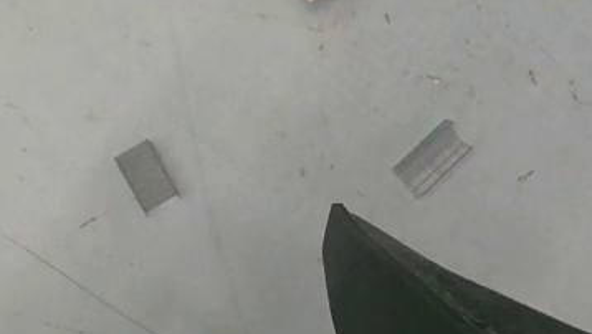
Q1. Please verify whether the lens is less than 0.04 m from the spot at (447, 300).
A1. Nope

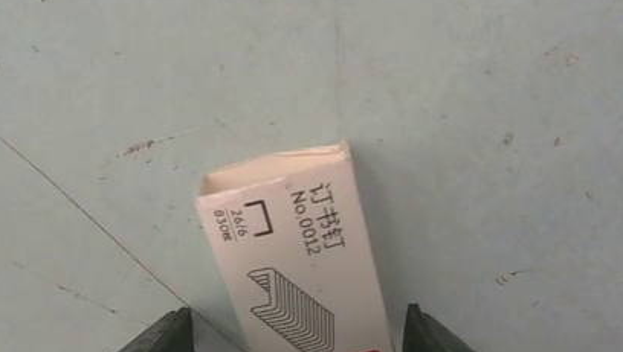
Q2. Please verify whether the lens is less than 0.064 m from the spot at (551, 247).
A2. Nope

